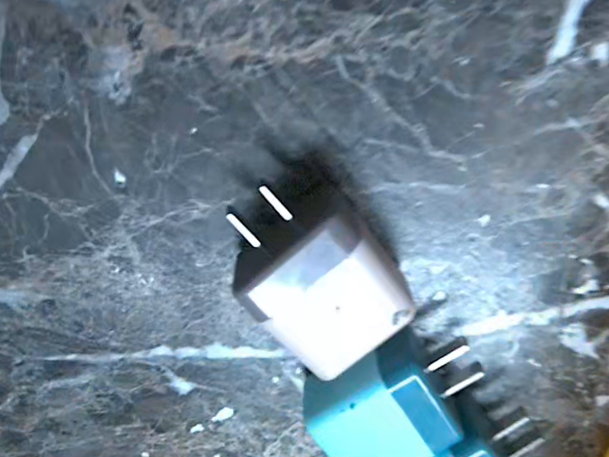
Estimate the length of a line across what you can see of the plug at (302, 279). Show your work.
Real size ≈ 4.2 cm
Edges: (254, 317), (369, 228)
Apparent size = √((369 − 254)² + (317 − 228)²) = 145 px
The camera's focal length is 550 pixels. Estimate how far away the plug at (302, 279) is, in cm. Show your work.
Distance from the camera = focal length × real size ÷ apparent size = 550 × 4.2 ÷ 145 = 15.9 cm
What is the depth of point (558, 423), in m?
0.232
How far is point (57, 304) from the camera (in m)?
0.185
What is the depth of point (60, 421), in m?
0.202
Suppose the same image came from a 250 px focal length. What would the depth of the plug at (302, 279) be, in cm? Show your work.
Distance from the camera = focal length × real size ÷ apparent size = 250 × 4.2 ÷ 145 = 7.2 cm
